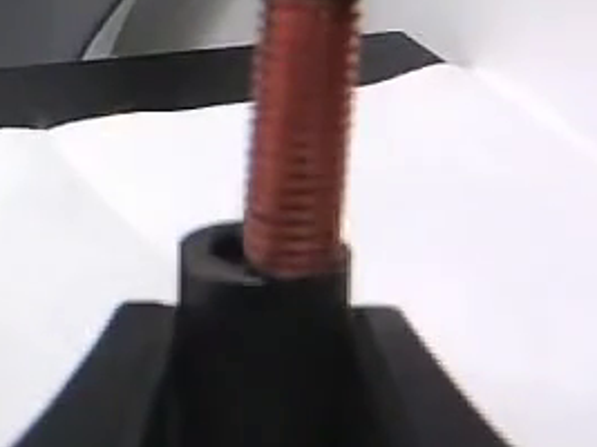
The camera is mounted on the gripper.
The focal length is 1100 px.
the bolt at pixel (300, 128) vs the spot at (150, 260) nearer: the bolt at pixel (300, 128)
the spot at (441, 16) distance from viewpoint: 0.848 metres
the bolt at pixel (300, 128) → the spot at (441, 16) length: 0.774 metres
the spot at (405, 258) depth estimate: 0.582 metres
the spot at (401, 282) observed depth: 0.562 metres
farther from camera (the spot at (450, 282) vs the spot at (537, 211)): the spot at (537, 211)
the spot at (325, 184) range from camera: 0.101 metres
